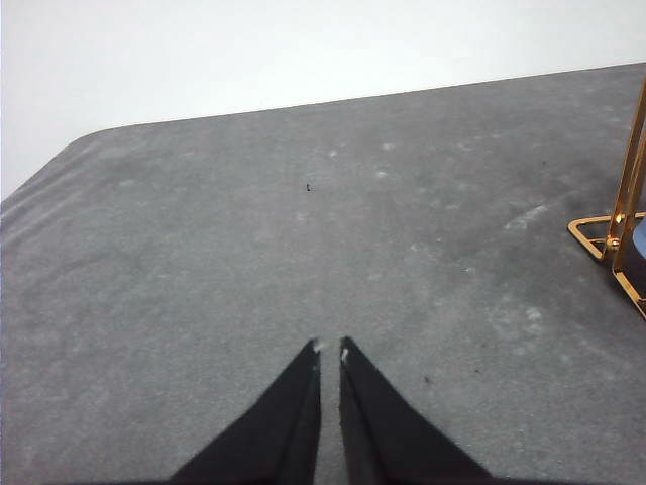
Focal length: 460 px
**Give the depth of point (x=148, y=166) relative to the camera. [centimetres] Number only.**
56.1

**how far between point (x=313, y=131) and the cup holder at (x=619, y=227)
[centimetres] Number only.**
38.6

**Looking at this photo, what's the depth of the cup holder at (x=619, y=227) (centimetres)? Number only.**
30.0

**Point (x=123, y=243) from point (x=148, y=166), distance (centimetres)? Number only.**
17.6

**What distance is point (x=203, y=389) from the camera at (centimetres)? Number only.**
26.7

**Camera distance of point (x=172, y=445) (centimetres)? Number only.**
24.0

**How far away from the viewer does point (x=123, y=243) sit (centimetres)? Number only.**
41.5

